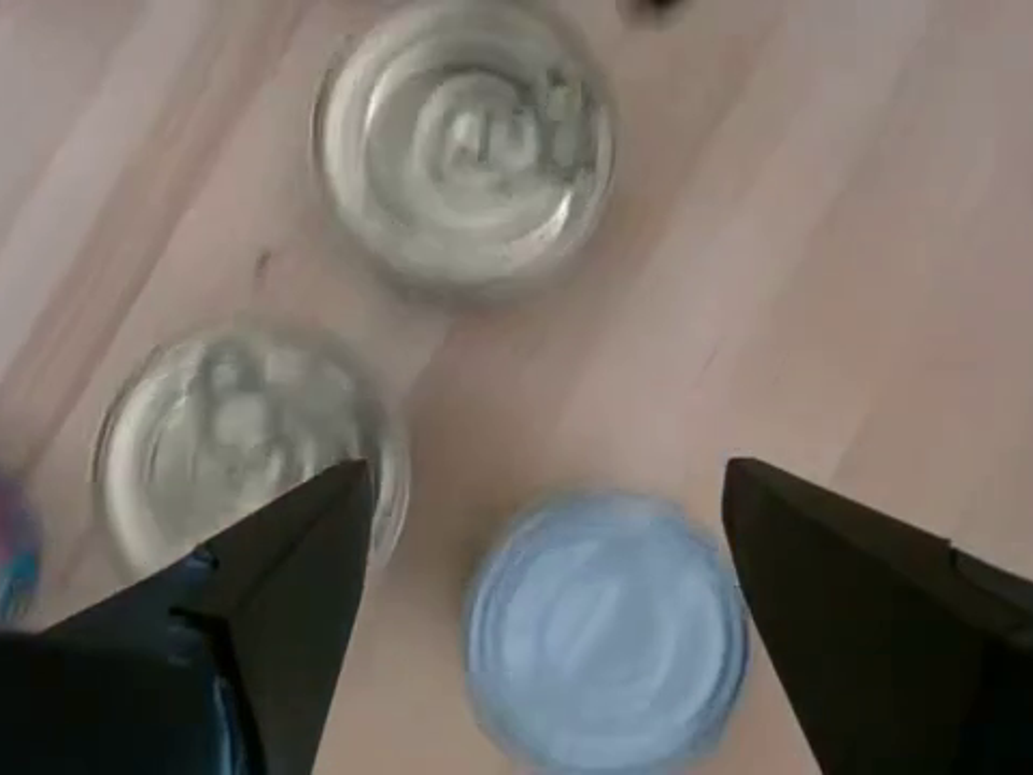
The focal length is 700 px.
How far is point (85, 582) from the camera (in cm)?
22.9
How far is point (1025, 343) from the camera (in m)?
0.249
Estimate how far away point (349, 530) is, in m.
0.095
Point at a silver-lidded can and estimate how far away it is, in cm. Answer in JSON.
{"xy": [461, 143], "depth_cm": 19.9}
